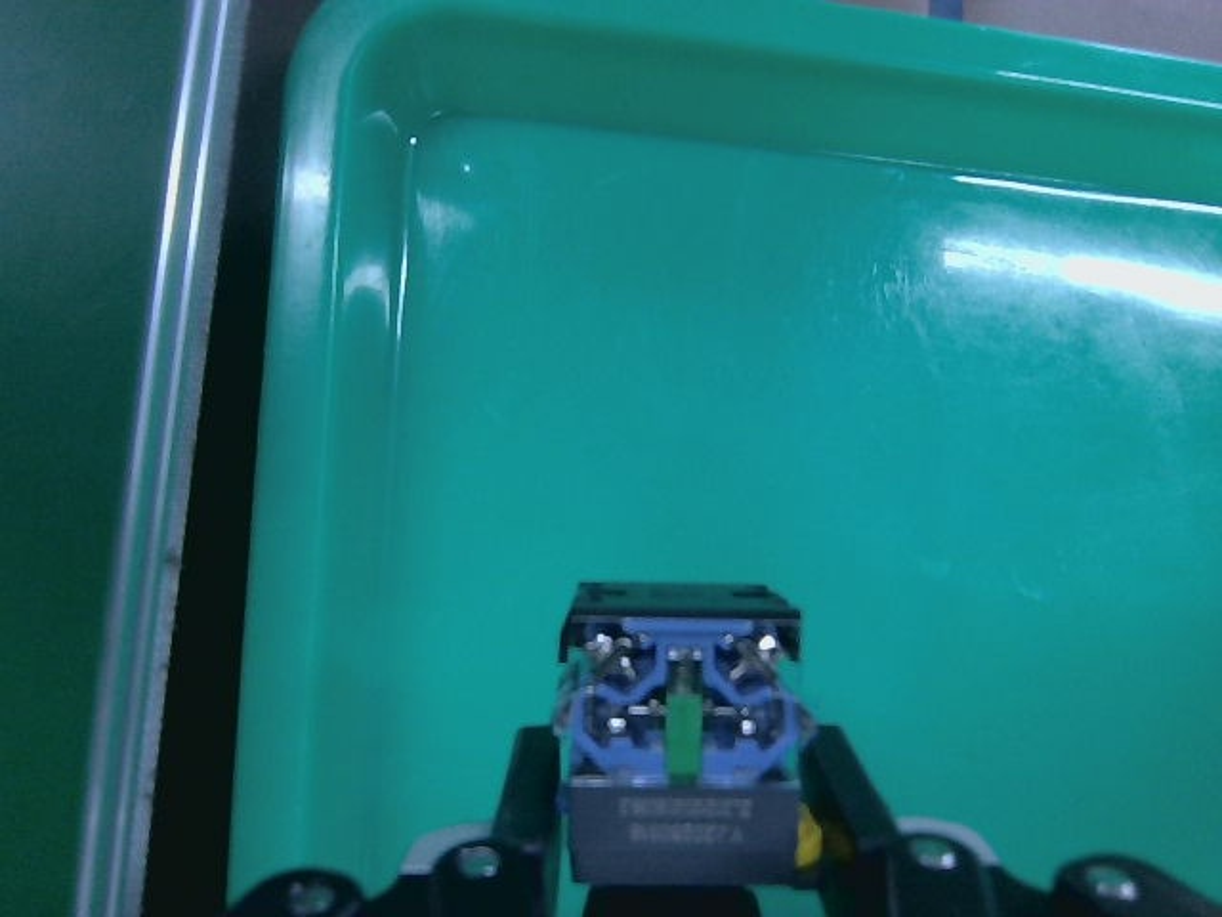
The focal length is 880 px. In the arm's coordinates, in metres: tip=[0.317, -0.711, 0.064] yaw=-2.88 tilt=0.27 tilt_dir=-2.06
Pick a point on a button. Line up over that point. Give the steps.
Button: at (678, 744)
Going straight down, the gripper lands at: (682, 784)
Gap right in the picture ~ -0.008 m
Gap up in the picture ~ 0.013 m
Picture right, in the arm's axes = (cos(yaw), sin(yaw)) = (cos(-2.88), sin(-2.88)) = (-0.966, -0.259)
Picture up, in the arm's axes = (-sin(yaw), cos(yaw)) = (0.259, -0.966)
Move = gap right * picture right + gap up * picture up = -0.008 * (-0.966, -0.259) + 0.013 * (0.259, -0.966) = (0.011, -0.010) m
Goal = tip + move = (0.317, -0.711) + (0.011, -0.010) = (0.328, -0.721) m
Length of the move = sqrt(0.011**2 + (-0.010)**2) = 0.015 m
Already lined up (within 0.02 m)? 0.015 < 0.02, so yes
